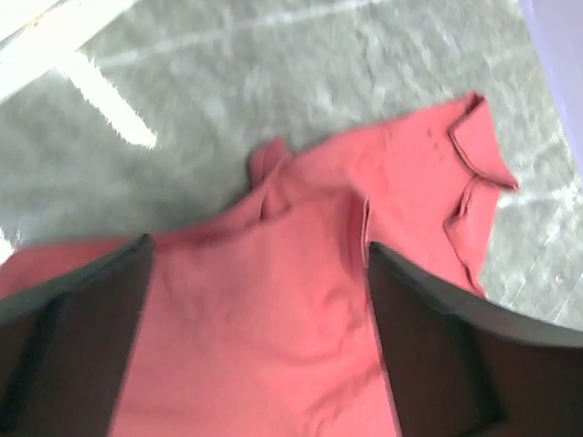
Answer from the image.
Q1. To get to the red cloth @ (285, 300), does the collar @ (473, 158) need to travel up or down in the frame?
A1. down

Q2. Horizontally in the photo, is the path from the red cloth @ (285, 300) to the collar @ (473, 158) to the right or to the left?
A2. right

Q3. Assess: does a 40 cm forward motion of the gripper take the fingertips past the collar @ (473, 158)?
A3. yes

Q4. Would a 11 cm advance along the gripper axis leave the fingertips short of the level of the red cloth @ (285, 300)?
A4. no

